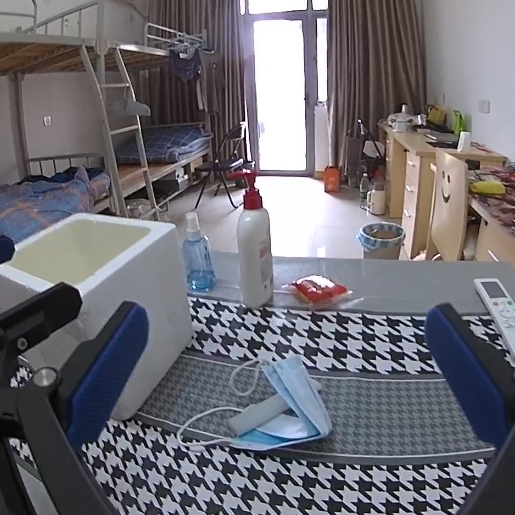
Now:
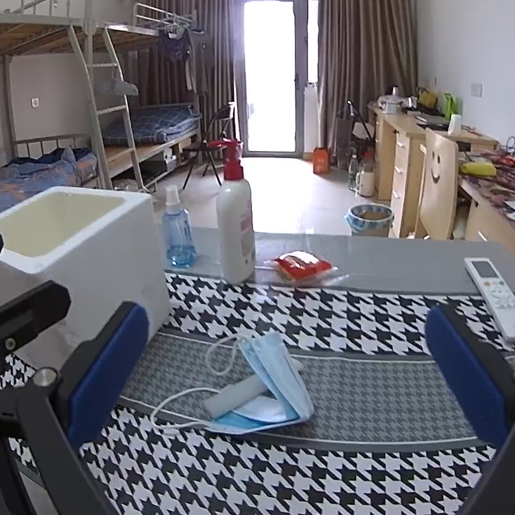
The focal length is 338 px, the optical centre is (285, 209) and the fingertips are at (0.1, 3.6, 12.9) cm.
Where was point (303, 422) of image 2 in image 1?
[323, 438]
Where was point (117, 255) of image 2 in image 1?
[145, 283]
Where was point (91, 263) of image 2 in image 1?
[119, 292]
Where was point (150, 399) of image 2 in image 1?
[176, 418]
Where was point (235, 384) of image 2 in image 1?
[258, 404]
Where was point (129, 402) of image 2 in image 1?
[155, 421]
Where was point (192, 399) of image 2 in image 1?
[217, 418]
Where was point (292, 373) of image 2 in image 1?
[312, 392]
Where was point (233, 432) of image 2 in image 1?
[257, 448]
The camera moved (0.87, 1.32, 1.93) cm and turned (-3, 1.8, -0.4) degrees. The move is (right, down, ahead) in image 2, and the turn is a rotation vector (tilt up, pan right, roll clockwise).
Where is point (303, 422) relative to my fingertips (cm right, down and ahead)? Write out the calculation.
Same point in image 1: (323, 438)
Lens distortion: too large to triangulate
Depth by eye ≈ 25.1 cm
Right of the camera ≈ 1.6 cm
Down from the camera ≈ 18.6 cm
Offset = (right, down, depth) − fingertips = (1.6, 18.6, 25.1) − (0.1, 3.6, 12.9) = (1.5, 15.0, 12.2) cm
Would closing now pinch that exact spot? no
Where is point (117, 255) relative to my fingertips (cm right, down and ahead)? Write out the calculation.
Same point in image 1: (145, 283)
Lens distortion: too large to triangulate
Depth by eye ≈ 27.9 cm
Right of the camera ≈ -15.3 cm
Down from the camera ≈ 4.2 cm
Offset = (right, down, depth) − fingertips = (-15.3, 4.2, 27.9) − (0.1, 3.6, 12.9) = (-15.4, 0.6, 15.0) cm
Would closing now pinch that exact spot? no
